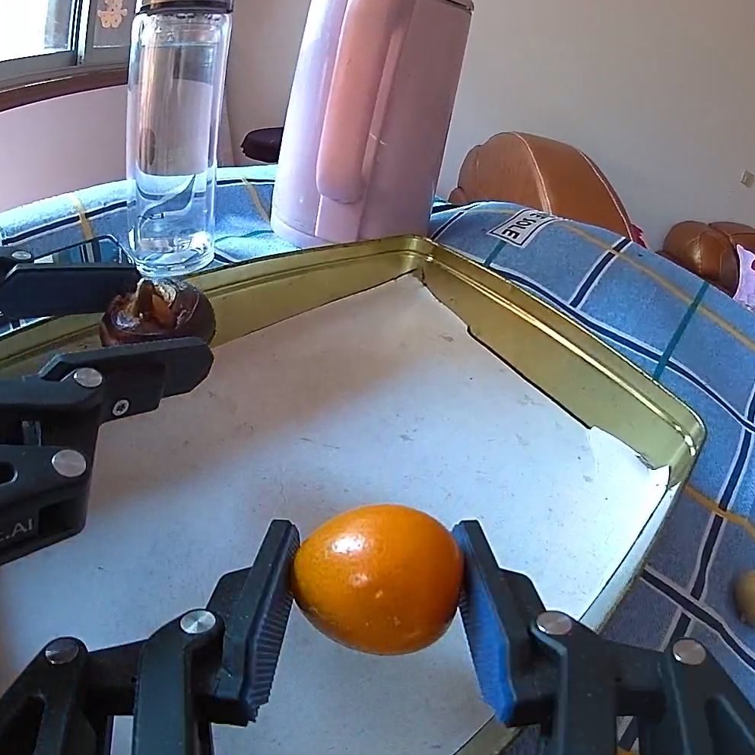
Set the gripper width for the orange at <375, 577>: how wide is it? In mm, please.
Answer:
Around 36 millimetres across.
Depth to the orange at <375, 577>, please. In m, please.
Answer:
0.088 metres.
